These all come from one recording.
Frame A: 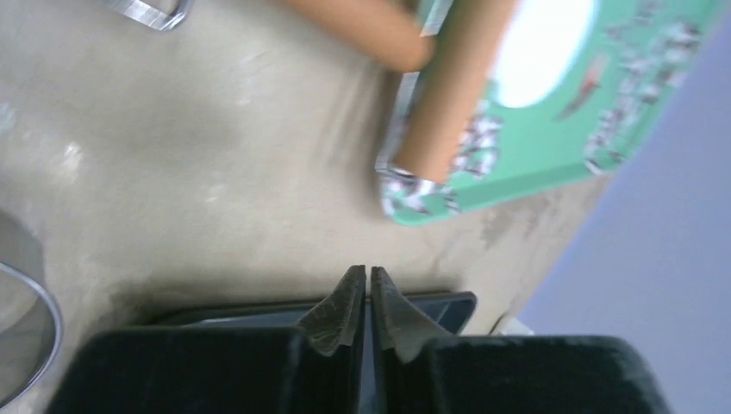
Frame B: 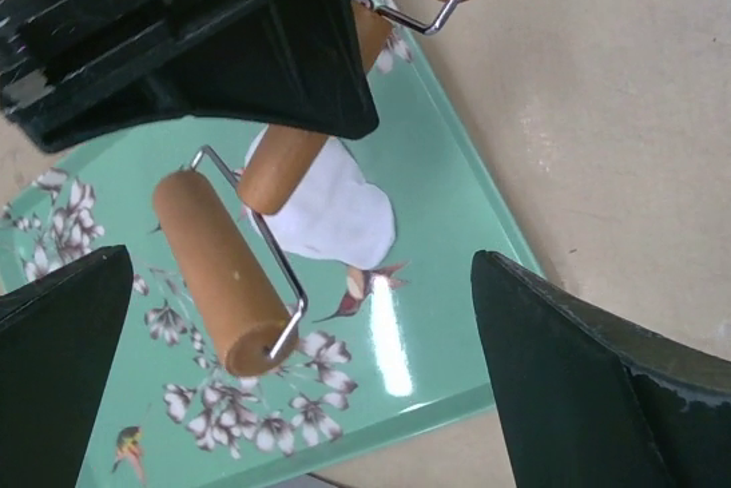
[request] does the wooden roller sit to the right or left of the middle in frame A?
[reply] Right
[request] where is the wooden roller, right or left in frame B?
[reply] Left
